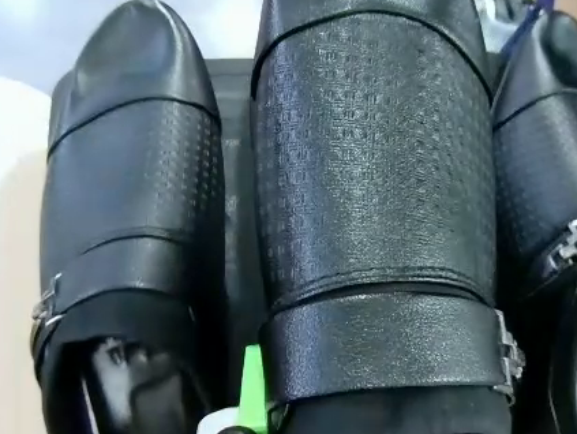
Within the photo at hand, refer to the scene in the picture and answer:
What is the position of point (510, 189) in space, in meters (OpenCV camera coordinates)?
(0.112, -0.015, 0.232)

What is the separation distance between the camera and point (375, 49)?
12.1cm

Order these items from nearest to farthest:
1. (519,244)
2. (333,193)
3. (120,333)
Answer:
(333,193)
(120,333)
(519,244)

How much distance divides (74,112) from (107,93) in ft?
0.070

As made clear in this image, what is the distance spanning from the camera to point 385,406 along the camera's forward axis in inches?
3.63

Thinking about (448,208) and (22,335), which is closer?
(448,208)

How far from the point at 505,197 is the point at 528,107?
52 mm

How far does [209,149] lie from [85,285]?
3.27 inches

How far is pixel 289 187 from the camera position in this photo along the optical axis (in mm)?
117

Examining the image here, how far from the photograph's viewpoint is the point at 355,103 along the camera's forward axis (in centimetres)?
11.8

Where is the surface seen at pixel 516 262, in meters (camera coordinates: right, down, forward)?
(0.109, 0.021, 0.219)

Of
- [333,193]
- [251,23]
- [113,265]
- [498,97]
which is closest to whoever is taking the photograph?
[333,193]

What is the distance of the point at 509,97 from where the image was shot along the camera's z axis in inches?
9.82

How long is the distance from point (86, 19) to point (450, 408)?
1.790 meters

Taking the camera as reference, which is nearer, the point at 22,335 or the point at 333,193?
the point at 333,193

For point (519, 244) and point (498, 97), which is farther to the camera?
point (498, 97)

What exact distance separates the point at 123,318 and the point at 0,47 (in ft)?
5.977

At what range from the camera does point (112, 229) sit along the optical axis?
0.180m

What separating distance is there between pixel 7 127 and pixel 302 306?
0.599 meters

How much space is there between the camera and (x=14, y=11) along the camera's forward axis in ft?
5.184

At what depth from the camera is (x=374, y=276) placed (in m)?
0.104

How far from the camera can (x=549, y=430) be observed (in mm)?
187

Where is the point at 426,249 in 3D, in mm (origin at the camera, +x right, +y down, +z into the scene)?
(31, 7, 107)
